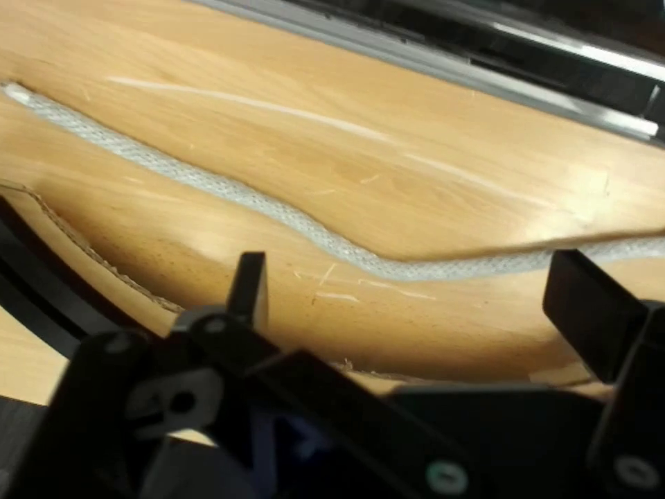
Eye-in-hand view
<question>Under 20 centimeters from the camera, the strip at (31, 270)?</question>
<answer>Nope</answer>
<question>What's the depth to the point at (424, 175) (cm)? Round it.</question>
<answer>Its depth is about 44 centimeters.</answer>
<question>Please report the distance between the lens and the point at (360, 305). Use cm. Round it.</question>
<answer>It's roughly 50 centimeters from the lens.</answer>
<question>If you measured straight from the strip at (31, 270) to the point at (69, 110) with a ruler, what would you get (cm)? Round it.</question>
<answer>Roughly 14 centimeters.</answer>
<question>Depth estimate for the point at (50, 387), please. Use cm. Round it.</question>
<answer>Estimated at 57 centimeters.</answer>
